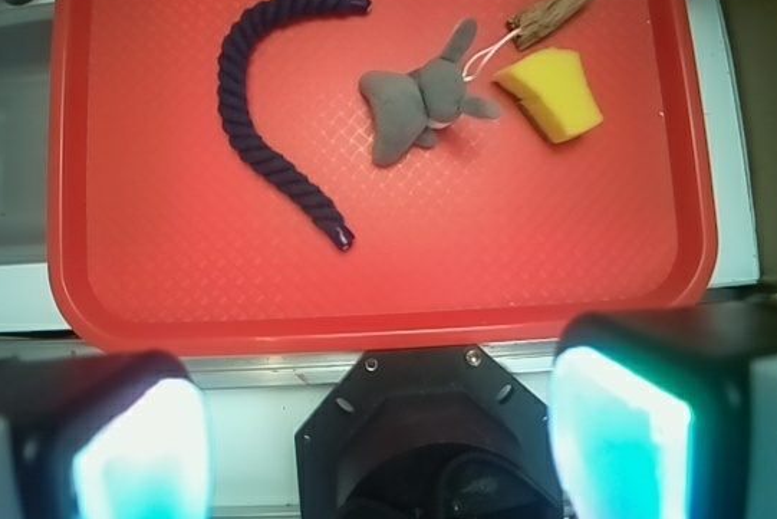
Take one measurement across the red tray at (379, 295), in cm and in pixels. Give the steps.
Real span ≈ 40.9 cm
Edges: (53, 128), (698, 97)
Apparent span = √((698 - 53)² + (128 - 97)²) = 646 px
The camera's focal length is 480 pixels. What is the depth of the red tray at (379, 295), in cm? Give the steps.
Depth = focal length × real span / apparent span = 480 × 40.9 / 646 = 30.4 cm
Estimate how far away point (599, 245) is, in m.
0.296
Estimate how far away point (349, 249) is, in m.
0.294
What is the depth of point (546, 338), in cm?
28.2
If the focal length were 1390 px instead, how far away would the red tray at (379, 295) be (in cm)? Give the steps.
Depth = focal length × real span / apparent span = 1390 × 40.9 / 646 = 88.0 cm
